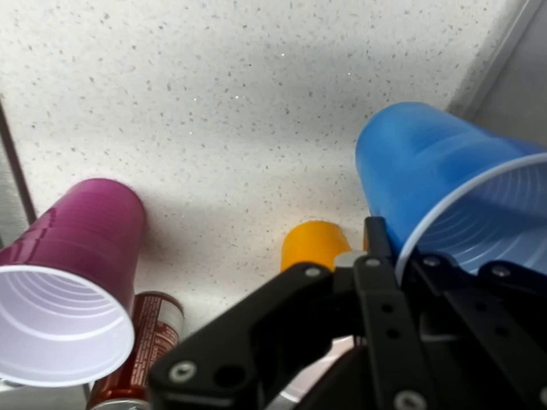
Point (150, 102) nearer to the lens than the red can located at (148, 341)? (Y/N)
Y
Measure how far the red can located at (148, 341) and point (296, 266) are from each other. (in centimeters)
25.0 centimeters
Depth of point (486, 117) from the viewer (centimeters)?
30.0 centimeters
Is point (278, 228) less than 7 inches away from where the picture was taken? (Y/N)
N
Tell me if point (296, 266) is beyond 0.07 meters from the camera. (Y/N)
Y
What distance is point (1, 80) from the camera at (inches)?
10.9 inches
